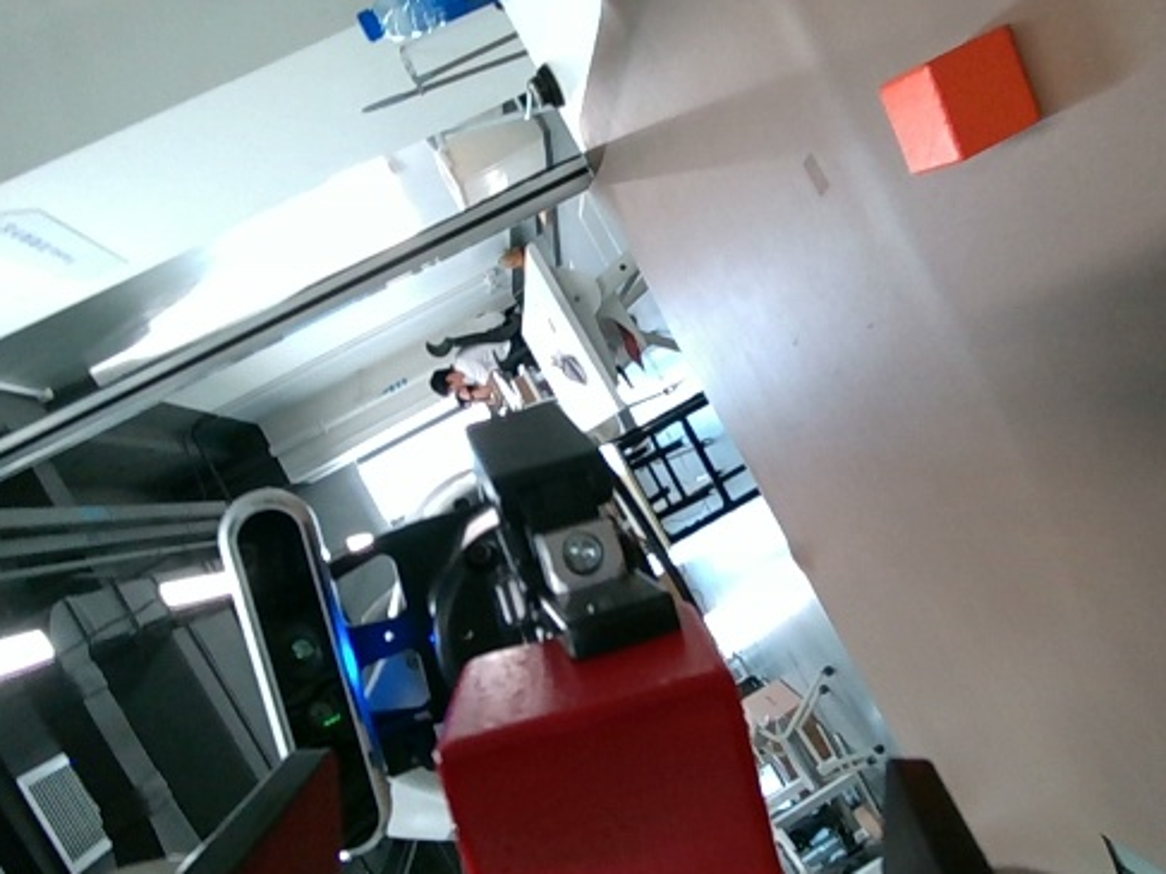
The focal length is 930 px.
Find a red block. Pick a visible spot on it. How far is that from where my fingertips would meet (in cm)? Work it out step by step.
Where the fingertips would meet: pixel (620, 779), depth: about 16.4 cm
Red block: pixel (966, 101), depth: about 43.5 cm
Ahead = object depth - fingertip depth = 43.5 - 16.4 = 27.1 cm
Right of the fingertips: about 14.5 cm
Down from the fingertips: about -22.0 cm
Distance = sqrt(ahead^2 + right^2 + down^2) = sqrt(27.1^2 + 14.5^2 + (-22.0)^2) = 37.8 cm
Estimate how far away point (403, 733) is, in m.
0.304
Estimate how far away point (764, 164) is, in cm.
76.7
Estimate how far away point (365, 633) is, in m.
0.306
